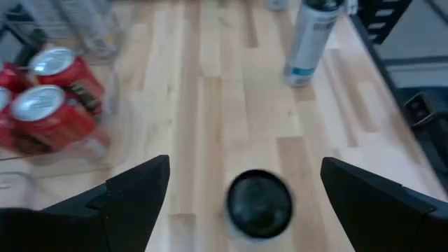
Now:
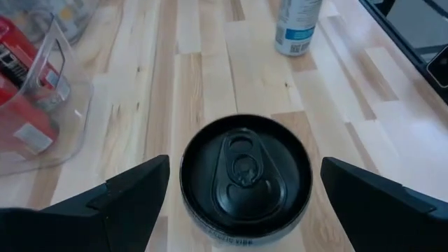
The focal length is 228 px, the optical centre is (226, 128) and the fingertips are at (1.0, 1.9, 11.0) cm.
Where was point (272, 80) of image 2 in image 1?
[278, 107]
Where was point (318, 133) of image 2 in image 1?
[311, 156]
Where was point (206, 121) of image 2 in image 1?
[224, 140]
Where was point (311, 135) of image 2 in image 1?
[305, 157]
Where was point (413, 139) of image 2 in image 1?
[384, 166]
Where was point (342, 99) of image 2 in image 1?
[333, 128]
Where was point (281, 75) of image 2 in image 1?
[285, 103]
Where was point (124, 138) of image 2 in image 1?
[160, 150]
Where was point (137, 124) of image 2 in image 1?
[170, 138]
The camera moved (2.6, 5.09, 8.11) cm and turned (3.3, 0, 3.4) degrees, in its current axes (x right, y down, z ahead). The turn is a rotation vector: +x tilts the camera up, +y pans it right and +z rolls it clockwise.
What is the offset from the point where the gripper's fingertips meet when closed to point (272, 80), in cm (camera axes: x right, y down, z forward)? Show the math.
Match in image 1: (278, 107)
Lens distortion: small
With the camera's turn undone = (278, 107) rotated by (-3.3, 0, -3.4) degrees = (277, 117)
Disparity in y = 117 - 80 = 37 px
Pixels from centre = 117 - 128 = -11 px
Depth = (focal length * move down - pixels from centre * move ahead) / disparity = (228 * 5.09 - (-11) * 8.11) / 37 = (1160.52 - (-89.21)) / 37 = 1249.73 / 37 = 33.8 cm
Right of the camera = (x - centre x) * depth / focal length = (272 - 226) * 33.8 / 228 = 6.8 cm
Down from the camera = (y - centre y) * depth / focal length = (80 - 128) * 33.8 / 228 = -7.1 cm
Offset = (right, down, depth) - fingertips = (6.8, -7.1, 33.8) - (1.0, 1.9, 11.0) = (5.8, -9.0, 22.8) cm
Between the fingers? no
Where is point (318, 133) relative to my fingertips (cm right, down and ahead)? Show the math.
Match in image 1: (311, 156)
Lens distortion: small
With the camera's turn undone = (311, 156) rotated by (-3.3, 0, -3.4) degrees = (314, 164)
Disparity in y = 164 - 133 = 31 px
Pixels from centre = 164 - 128 = 36 px
Depth = (focal length * move down - pixels from centre * move ahead) / disparity = (228 * 5.09 - 36 * 8.11) / 31 = (1160.52 - 291.96) / 31 = 868.56 / 31 = 28.0 cm
Right of the camera: about 11.5 cm
Down from the camera: about 0.6 cm
Offset = (right, down, depth) - fingertips = (11.5, 0.6, 28.0) - (1.0, 1.9, 11.0) = (10.5, -1.3, 17.0) cm
Between the fingers? no
